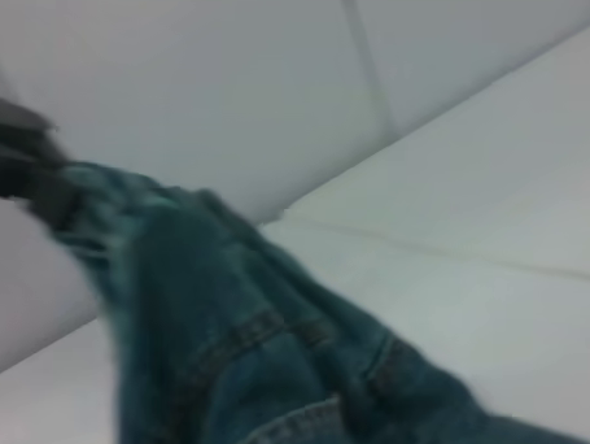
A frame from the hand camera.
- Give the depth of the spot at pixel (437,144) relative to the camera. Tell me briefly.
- Looks like 85.4 cm.
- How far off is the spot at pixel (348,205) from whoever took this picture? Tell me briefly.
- It's 79.3 cm away.
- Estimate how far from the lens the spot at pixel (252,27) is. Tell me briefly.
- Maybe 79.7 cm.
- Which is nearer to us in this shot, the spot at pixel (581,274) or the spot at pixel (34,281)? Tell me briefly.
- Looks like the spot at pixel (581,274).
